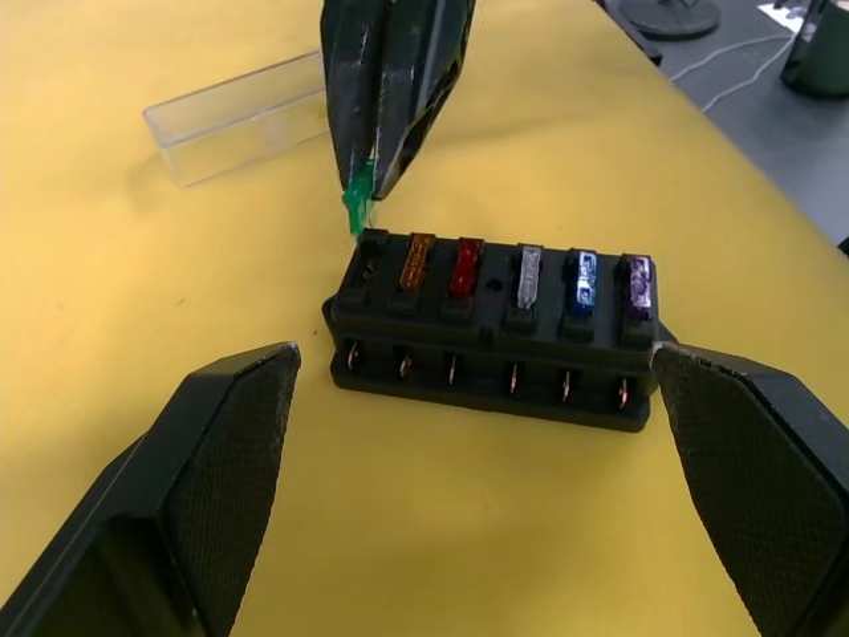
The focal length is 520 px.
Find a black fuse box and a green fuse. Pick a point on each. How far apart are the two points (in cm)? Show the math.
Black fuse box: at (484, 352), depth ≈ 14.5 cm
Green fuse: at (358, 195), depth ≈ 14.1 cm
Difference in the image plane ≈ 5.5 cm
Depth difference = 14.5 − 14.1 = 0.4 cm
Total distance = √(difference in the image plane² + depth difference²) = √(5.5² + 0.4²) = 5.5 cm
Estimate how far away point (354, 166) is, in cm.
13.9
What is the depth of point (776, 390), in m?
0.071
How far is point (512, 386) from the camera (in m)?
0.151
